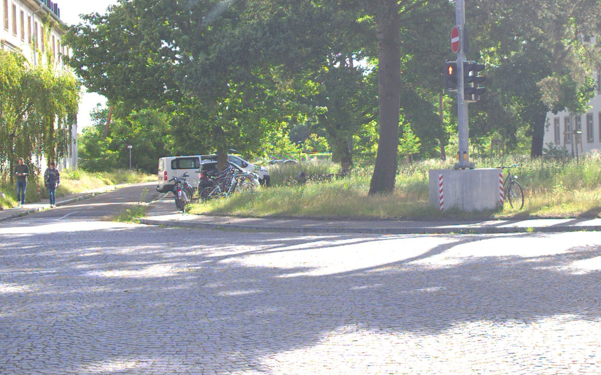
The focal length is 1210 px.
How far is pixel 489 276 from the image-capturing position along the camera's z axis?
1487 cm

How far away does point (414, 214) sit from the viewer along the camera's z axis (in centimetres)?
2700

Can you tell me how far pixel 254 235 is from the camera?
79.3ft

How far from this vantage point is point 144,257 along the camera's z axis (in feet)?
62.0

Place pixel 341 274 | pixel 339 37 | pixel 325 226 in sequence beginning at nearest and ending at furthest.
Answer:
pixel 341 274 < pixel 325 226 < pixel 339 37

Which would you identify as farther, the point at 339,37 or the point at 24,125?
the point at 24,125

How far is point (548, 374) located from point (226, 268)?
29.5 feet

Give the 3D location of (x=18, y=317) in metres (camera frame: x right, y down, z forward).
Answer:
(-2.75, 1.26, 11.82)

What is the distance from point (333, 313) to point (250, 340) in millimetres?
1712

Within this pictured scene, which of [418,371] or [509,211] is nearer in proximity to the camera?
[418,371]

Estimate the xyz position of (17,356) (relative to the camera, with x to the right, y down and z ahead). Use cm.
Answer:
(-218, 130, 938)

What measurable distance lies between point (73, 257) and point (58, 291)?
4944 mm

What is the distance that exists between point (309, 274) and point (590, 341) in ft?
20.9

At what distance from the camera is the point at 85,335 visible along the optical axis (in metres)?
10.5

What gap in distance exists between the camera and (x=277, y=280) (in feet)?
49.5

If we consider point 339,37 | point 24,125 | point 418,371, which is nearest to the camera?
point 418,371

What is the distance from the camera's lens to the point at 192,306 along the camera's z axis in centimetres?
1243

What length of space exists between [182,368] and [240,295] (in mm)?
4750

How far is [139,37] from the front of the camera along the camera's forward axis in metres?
46.7

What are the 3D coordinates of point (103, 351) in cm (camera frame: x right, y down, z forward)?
(-155, 129, 955)

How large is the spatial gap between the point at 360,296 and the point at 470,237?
343 inches

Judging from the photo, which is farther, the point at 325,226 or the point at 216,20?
the point at 216,20

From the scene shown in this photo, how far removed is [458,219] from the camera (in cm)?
2626
